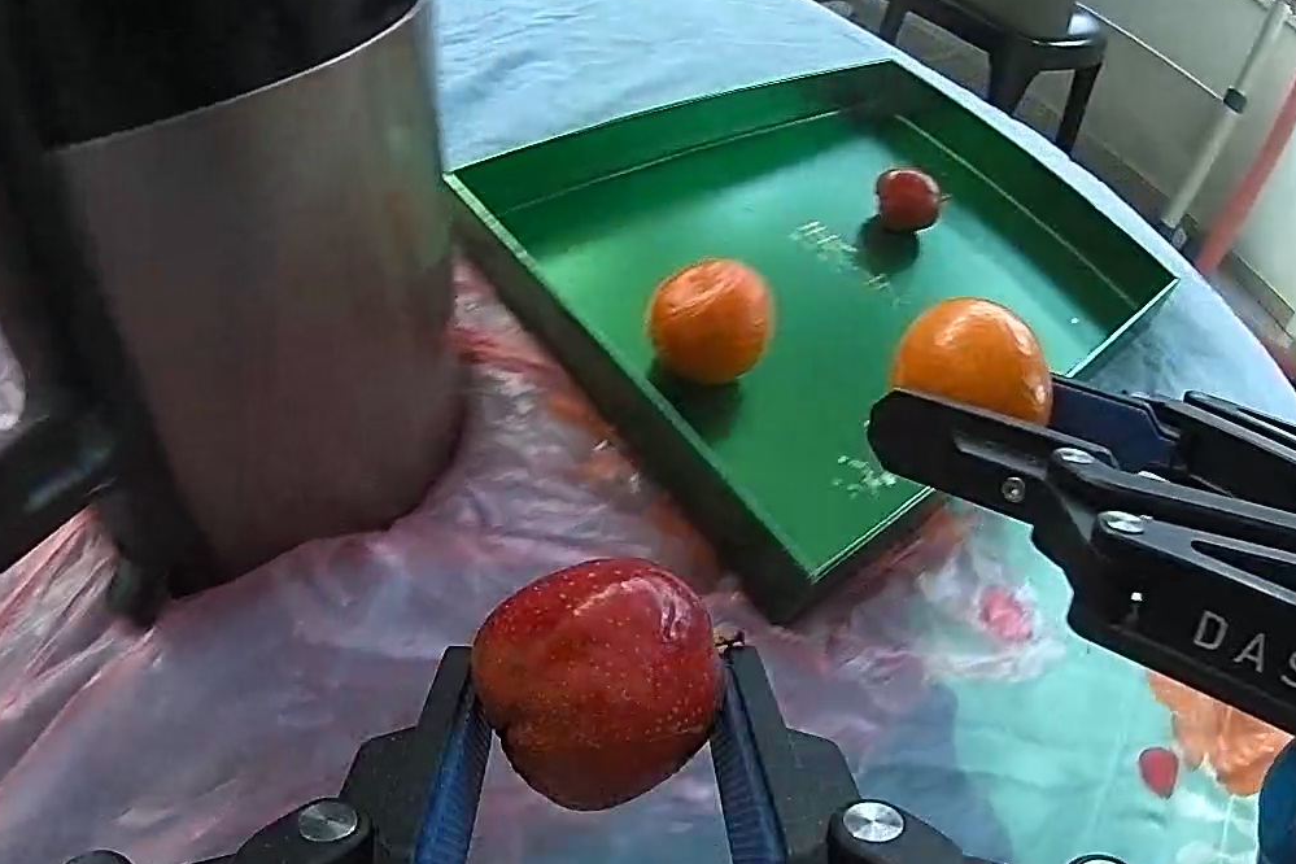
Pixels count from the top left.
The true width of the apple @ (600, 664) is 33 mm.
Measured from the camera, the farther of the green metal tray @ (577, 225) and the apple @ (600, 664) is the green metal tray.
